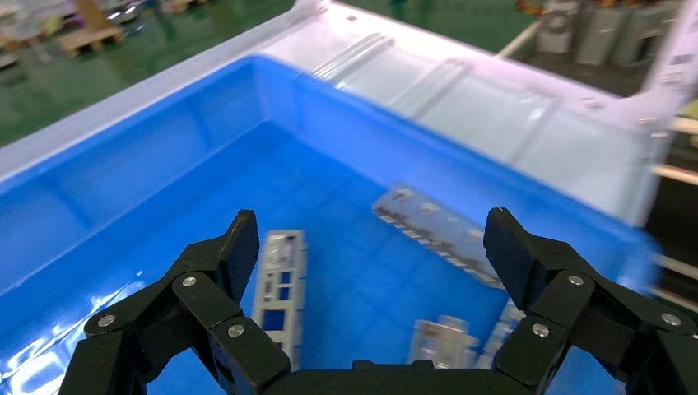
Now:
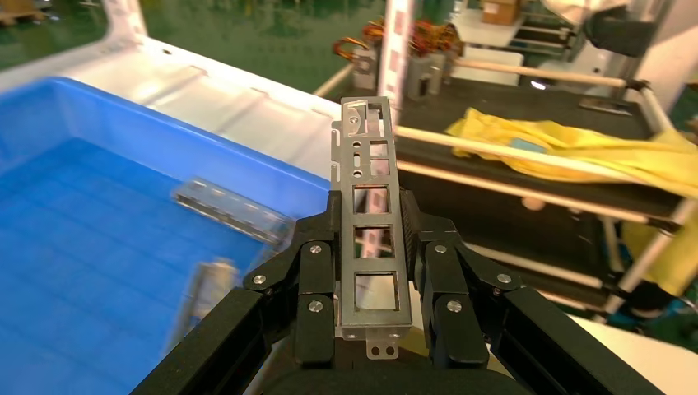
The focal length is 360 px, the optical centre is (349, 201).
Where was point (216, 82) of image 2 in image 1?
[407, 54]
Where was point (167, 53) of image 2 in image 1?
[351, 19]
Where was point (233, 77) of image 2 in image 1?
[426, 47]
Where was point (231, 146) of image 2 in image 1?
[460, 150]
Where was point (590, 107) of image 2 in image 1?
out of view
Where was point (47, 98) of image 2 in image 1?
[246, 79]
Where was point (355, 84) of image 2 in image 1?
[539, 47]
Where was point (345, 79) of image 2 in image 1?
[528, 41]
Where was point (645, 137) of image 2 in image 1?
out of view
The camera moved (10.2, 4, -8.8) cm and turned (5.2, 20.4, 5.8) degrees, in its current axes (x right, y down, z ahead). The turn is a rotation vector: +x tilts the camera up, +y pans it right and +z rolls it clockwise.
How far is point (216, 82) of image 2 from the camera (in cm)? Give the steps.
Match in image 1: (407, 54)
Lens distortion: small
With the camera's turn undone = (407, 54) rotated by (-5.2, -20.4, -5.8) degrees = (264, 91)
Shift in x = 264 - 216 = 48 px
Pixels from centre = 264 - 349 = -85 px
Depth = (focal length · move right - pixels from centre · move ahead) / shift = (360 · 10.2 - (-85) · (-8.8)) / 48 = (3672 - 748) / 48 = 2924 / 48 = 60.9 cm
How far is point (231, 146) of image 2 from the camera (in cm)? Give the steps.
Match in image 1: (460, 150)
Lens distortion: small
With the camera's turn undone = (460, 150) rotated by (-5.2, -20.4, -5.8) degrees = (324, 181)
Shift in x = 324 - 231 = 93 px
Pixels from centre = 324 - 349 = -25 px
Depth = (focal length · move right - pixels from centre · move ahead) / shift = (360 · 10.2 - (-25) · (-8.8)) / 93 = (3672 - 220) / 93 = 3452 / 93 = 37.1 cm
